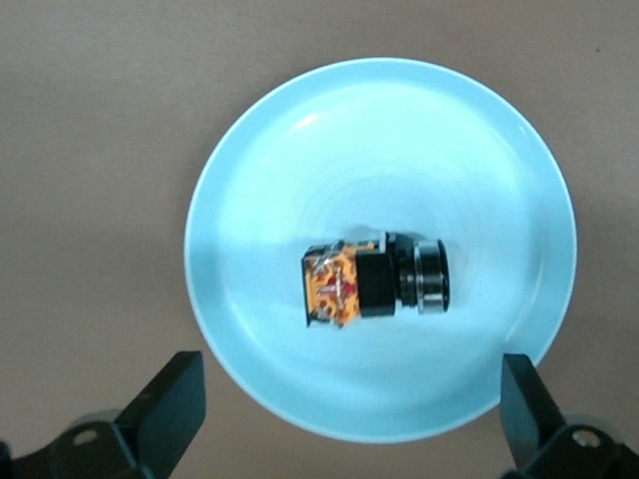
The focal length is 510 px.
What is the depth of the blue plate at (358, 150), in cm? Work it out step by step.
Actual size ≈ 18.6 cm
Opposite edges: (242, 386), (516, 112)
Size in pixels = √((516 - 242)² + (386 - 112)²) = 387 px
Depth = focal length · actual size / size in pixels = 510 · 18.6 / 387 = 24.5 cm
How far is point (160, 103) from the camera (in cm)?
24.7
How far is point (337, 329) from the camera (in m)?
0.258
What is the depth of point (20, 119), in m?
0.244
